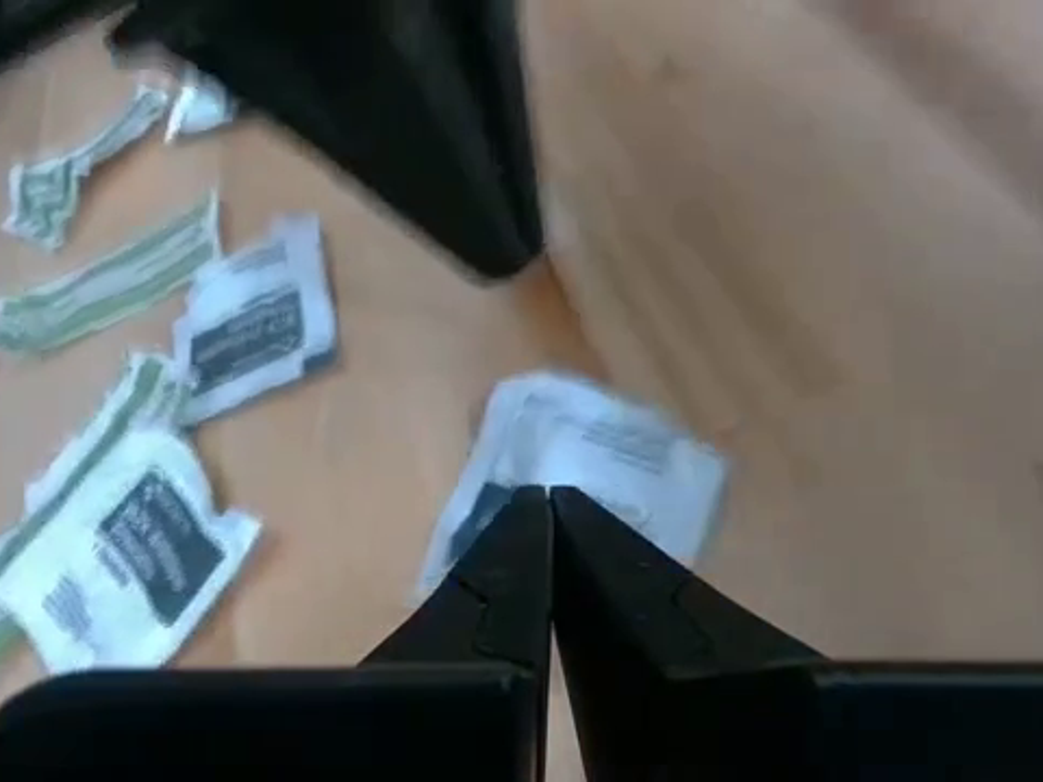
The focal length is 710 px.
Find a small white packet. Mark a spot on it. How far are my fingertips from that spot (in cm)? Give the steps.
Where the fingertips would meet: pixel (557, 511), depth ≈ 10.9 cm
Small white packet: pixel (111, 585), depth ≈ 16.3 cm
Ahead = object depth - fingertip depth = 16.3 - 10.9 = 5.4 cm
Right of the fingertips ≈ -9.9 cm
Down from the fingertips ≈ 2.7 cm
Straight-line distance = √(ahead² + right² + down²) = √(5.4² + (-9.9)² + 2.7²) = 11.6 cm
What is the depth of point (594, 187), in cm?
18.0
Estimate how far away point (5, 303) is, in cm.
24.0
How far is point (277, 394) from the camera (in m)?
0.18
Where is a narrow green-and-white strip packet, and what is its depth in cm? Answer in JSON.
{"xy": [77, 305], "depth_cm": 22.8}
